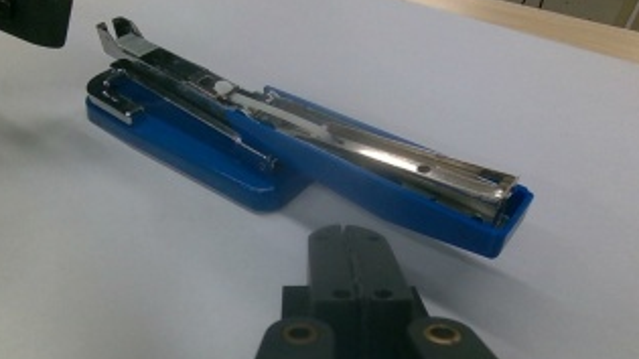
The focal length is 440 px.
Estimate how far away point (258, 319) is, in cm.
14.7
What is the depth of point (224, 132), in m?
0.184
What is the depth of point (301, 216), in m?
0.178
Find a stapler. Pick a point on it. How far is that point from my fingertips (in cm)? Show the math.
Where the fingertips would meet: at (338, 260), depth ≈ 11.2 cm
Stapler: at (258, 142), depth ≈ 17.3 cm
Forward = object depth − fingertip depth = 17.3 − 11.2 = 6.1 cm
Right of the fingertips ≈ -2.6 cm
Down from the fingertips ≈ -4.3 cm
Straight-line distance = √(forward² + right² + down²) = √(6.1² + (-2.6)² + (-4.3)²) = 7.9 cm
